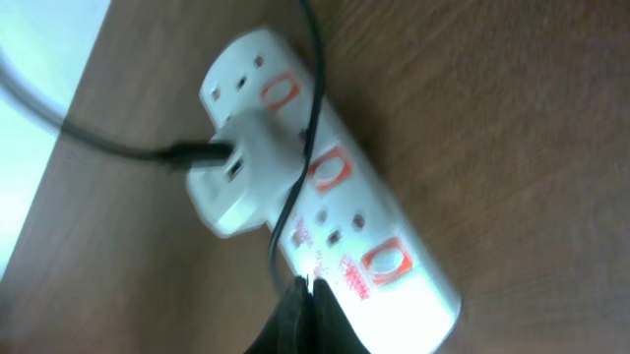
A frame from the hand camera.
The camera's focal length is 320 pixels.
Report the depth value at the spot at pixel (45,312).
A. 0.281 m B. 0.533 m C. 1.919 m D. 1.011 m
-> B
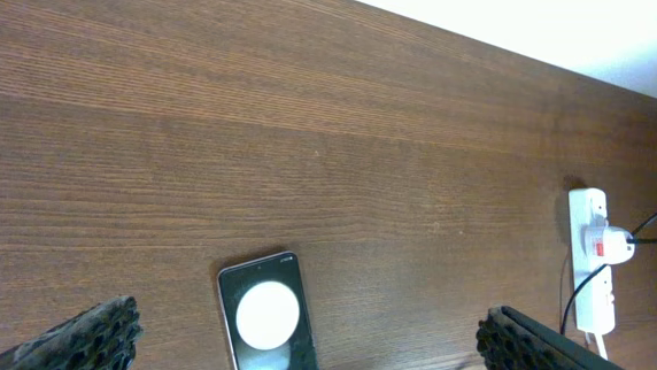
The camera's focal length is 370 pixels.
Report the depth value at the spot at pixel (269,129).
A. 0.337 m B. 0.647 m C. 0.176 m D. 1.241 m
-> A
